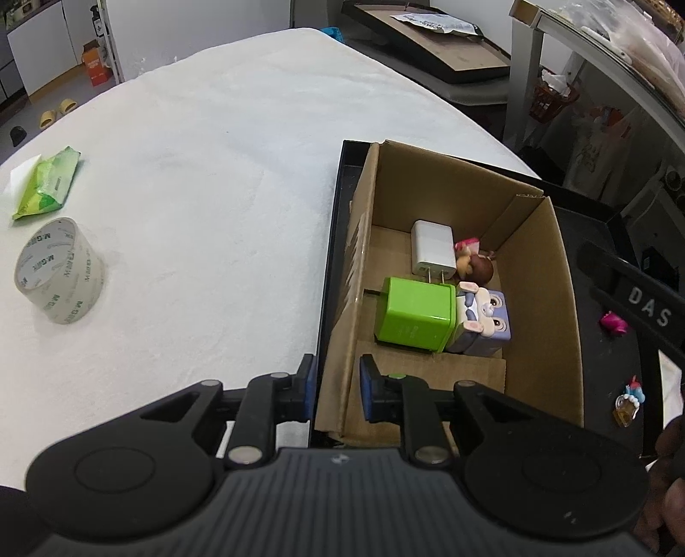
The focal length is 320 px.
the white charger at <433, 249> distance to camera: 10 inches.
the brown-haired figurine at <473, 264> distance to camera: 10 inches.
the green cube at <413, 315> distance to camera: 8 inches.
